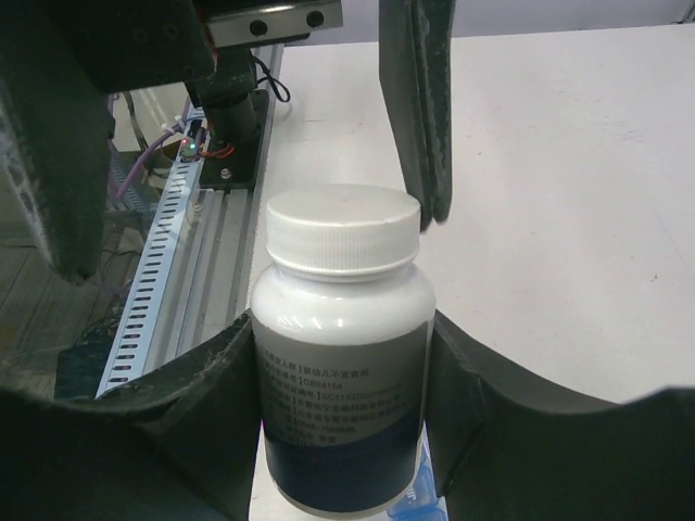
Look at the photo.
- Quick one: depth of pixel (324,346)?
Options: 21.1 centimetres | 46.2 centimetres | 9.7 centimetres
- 9.7 centimetres
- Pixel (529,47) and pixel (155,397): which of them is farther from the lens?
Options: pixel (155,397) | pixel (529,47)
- pixel (529,47)
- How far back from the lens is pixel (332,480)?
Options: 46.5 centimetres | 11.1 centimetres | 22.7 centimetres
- 11.1 centimetres
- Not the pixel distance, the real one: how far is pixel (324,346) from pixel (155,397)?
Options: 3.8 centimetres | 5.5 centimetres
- 3.8 centimetres
